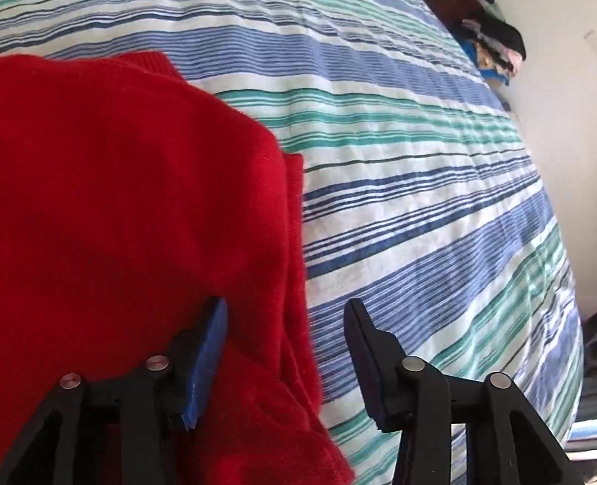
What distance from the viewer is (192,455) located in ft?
0.28

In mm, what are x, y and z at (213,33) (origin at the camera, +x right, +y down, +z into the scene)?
(-50, -125, 145)

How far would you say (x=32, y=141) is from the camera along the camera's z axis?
0.264ft

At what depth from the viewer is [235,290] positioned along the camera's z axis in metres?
0.11

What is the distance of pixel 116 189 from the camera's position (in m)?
0.10

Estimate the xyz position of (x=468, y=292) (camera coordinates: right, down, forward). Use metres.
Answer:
(0.123, 0.037, 0.193)

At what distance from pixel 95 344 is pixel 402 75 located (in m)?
0.29

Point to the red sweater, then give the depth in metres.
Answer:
(90, 222), 0.095 metres

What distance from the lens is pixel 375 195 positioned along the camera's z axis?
168mm

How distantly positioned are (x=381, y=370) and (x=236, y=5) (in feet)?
0.74

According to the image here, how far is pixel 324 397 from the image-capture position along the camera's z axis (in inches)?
4.89

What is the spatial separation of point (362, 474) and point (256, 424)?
0.08 m

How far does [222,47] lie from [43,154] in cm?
11.6

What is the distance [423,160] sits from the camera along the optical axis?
7.96 inches

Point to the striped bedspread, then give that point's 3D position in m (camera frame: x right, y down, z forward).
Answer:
(387, 147), at (0.059, -0.061, 0.186)

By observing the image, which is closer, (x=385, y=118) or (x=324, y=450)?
(x=324, y=450)

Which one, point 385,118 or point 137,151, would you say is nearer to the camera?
point 137,151

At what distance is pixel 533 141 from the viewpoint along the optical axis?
1.27 m

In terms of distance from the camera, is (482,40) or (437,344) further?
(482,40)
